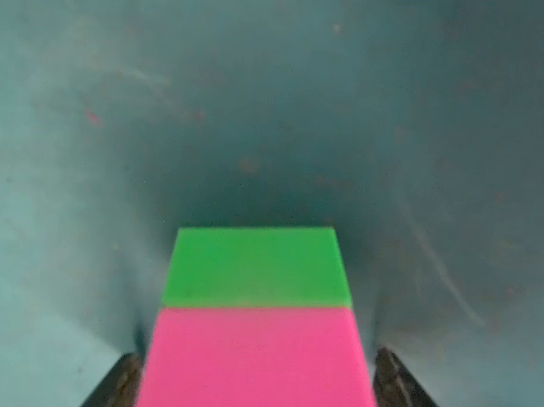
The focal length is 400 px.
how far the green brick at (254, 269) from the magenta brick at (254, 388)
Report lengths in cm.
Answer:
~2.0 cm.
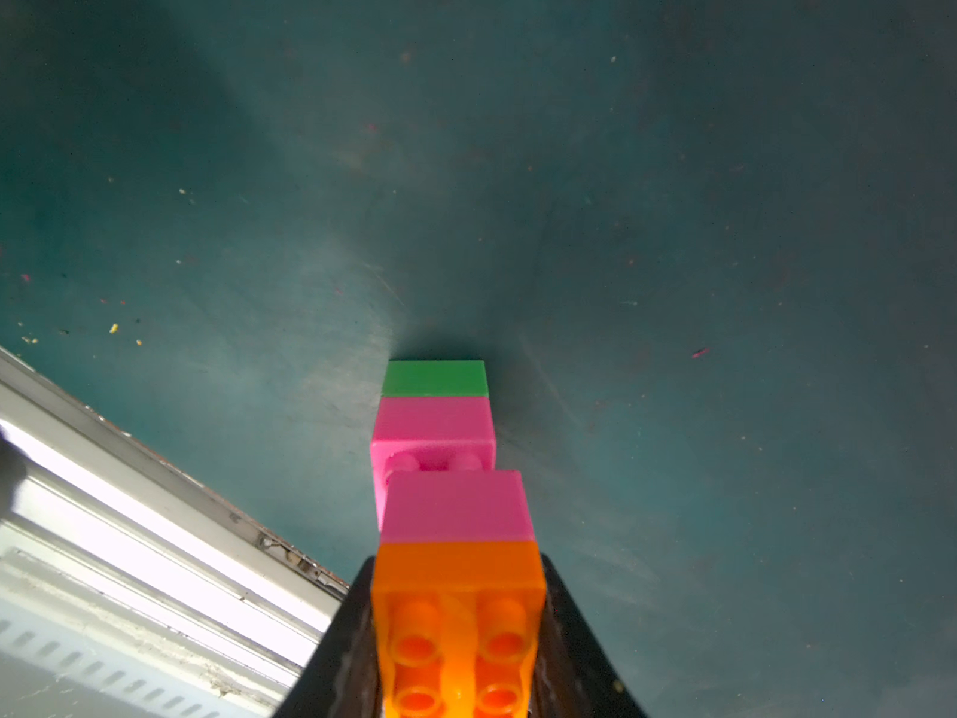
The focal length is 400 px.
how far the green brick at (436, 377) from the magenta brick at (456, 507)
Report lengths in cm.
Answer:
~4.9 cm.
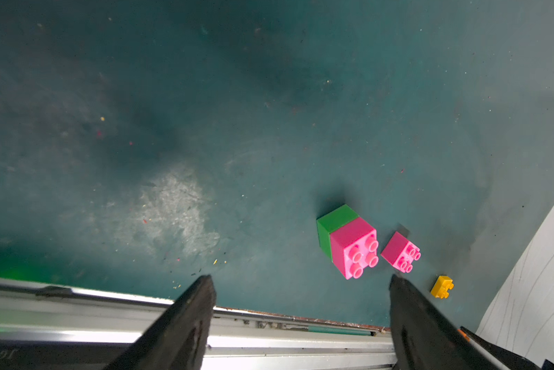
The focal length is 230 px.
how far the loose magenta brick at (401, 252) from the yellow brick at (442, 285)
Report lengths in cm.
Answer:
~18.9 cm.
